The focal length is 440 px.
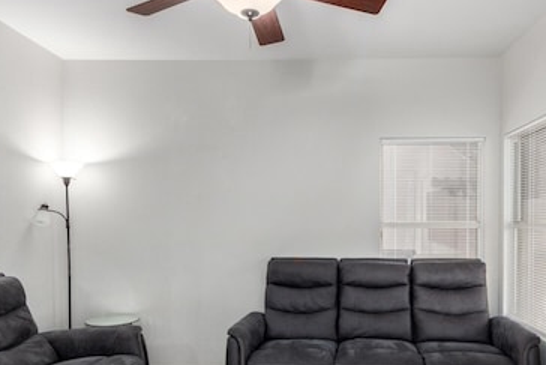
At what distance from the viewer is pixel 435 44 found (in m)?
3.67

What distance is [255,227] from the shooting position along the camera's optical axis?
13.3ft

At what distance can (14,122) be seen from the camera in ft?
12.1

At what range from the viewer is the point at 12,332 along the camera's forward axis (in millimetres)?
2874

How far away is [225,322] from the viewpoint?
4.00 metres

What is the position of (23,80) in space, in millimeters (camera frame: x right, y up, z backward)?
(-1930, 770, -3818)

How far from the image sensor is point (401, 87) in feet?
13.1

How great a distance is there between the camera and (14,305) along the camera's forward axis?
3.00 m

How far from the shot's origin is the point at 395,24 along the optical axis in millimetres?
3342

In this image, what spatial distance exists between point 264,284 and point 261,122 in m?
1.48

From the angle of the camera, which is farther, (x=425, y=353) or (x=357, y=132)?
(x=357, y=132)

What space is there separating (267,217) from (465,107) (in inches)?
80.0

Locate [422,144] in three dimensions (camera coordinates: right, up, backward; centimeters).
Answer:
(137, 33, -398)

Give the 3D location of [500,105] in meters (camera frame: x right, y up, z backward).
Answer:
(2.04, 0.68, -3.87)

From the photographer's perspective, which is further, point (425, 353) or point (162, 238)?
point (162, 238)

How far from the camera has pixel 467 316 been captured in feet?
10.9

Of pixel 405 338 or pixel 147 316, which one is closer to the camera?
pixel 405 338

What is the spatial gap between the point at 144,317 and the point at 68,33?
7.96ft

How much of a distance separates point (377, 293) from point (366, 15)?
2093 mm

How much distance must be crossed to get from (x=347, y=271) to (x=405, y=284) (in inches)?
19.5

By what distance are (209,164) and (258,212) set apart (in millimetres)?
631
